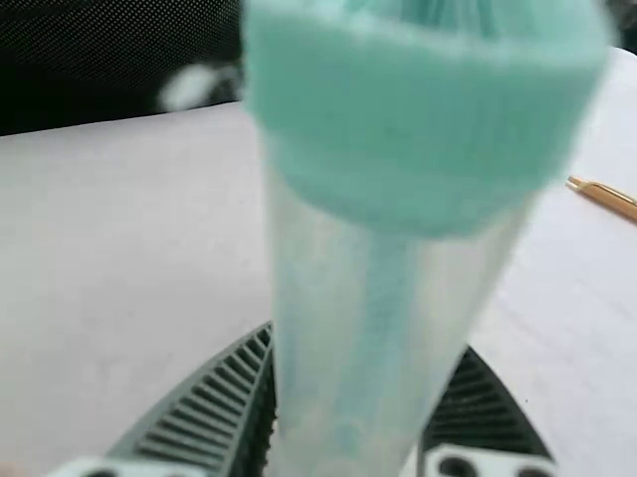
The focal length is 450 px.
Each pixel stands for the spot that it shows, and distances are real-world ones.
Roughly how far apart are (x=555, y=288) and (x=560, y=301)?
10 millimetres

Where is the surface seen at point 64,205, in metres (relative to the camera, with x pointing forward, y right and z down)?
(0.336, -0.189, -0.027)

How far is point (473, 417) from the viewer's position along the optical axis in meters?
0.093

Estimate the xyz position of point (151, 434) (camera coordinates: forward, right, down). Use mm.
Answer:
(83, -30, 35)

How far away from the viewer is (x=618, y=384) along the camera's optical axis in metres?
0.243

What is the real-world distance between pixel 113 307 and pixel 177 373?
64 millimetres

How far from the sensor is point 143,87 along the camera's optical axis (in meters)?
0.430

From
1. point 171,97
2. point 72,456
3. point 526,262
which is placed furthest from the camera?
point 171,97

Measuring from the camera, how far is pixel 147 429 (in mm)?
84

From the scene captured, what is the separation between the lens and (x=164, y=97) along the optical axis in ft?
1.435

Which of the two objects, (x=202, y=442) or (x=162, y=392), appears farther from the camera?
(x=162, y=392)

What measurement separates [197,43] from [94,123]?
0.122 metres

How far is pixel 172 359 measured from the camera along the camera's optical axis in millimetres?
250

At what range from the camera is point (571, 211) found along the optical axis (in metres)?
0.340

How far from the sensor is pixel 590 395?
0.238m

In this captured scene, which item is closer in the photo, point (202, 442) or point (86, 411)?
point (202, 442)

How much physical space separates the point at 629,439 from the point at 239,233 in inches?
10.02
